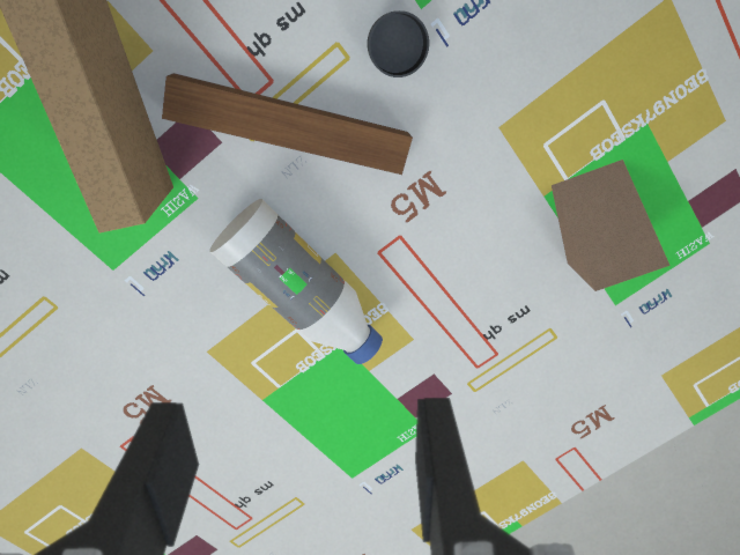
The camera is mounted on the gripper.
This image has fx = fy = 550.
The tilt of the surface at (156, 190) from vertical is 0°.
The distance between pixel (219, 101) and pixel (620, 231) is 30 cm.
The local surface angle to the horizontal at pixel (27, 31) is 0°.
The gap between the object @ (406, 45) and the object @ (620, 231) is 14 cm.
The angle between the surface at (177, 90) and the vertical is 90°.
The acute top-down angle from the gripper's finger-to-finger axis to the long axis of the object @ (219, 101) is 16°.
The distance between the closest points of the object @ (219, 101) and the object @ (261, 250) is 4 cm.
